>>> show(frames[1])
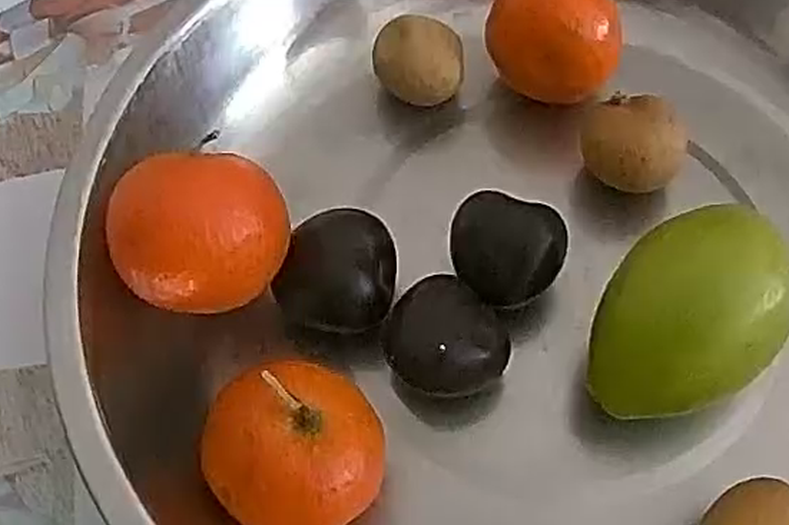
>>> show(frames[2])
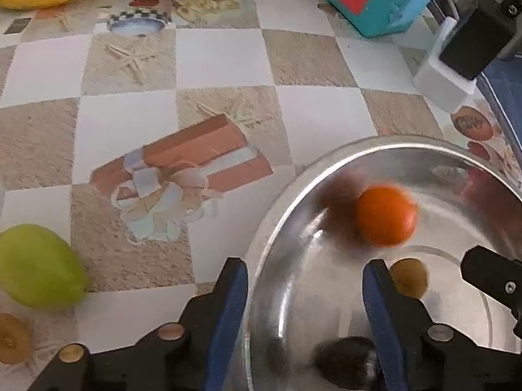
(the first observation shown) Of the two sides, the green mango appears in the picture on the right.
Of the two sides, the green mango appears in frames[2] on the left.
